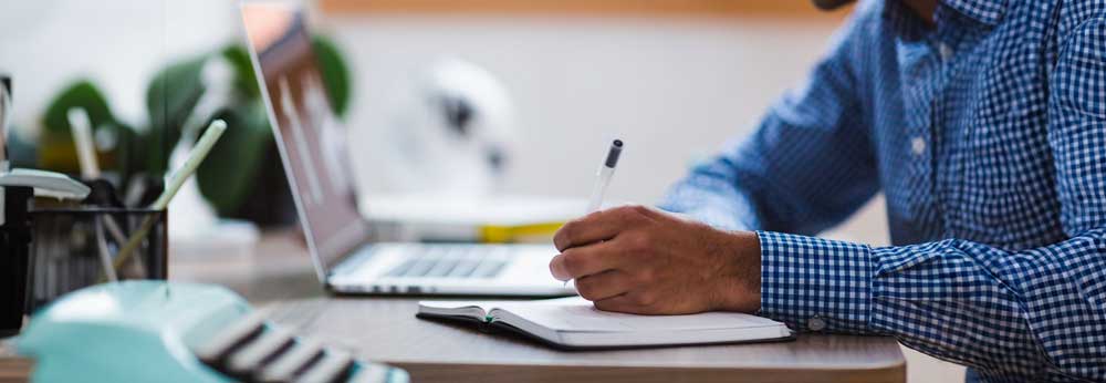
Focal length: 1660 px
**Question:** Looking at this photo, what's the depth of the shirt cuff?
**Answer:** Around 113.8 centimeters

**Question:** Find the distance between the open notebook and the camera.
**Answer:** Around 107.5 centimeters

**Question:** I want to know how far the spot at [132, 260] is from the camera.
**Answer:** Around 122.3 centimeters

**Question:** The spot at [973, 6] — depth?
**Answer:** Around 136.2 centimeters

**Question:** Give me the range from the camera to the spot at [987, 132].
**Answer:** Around 135.7 centimeters

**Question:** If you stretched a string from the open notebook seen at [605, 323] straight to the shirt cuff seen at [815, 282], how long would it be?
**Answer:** Around 16.1 centimeters

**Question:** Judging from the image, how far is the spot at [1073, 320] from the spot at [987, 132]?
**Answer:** Around 26.5 centimeters

